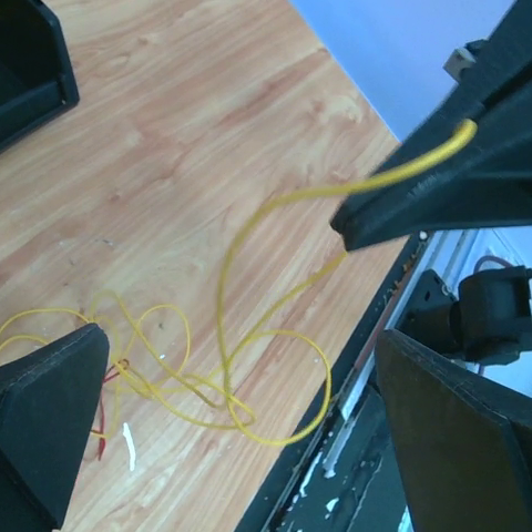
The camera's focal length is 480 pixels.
If you faced the camera, which of your ears, right or left, would be farther from the white scrap at (x=129, y=438)?
left
To put the black bin at (x=11, y=41) at the image centre by sliding the object itself, should it move left or right?
right
Swiping the white scrap at (x=129, y=438) toward the gripper: left or right, from the camera's view?
right
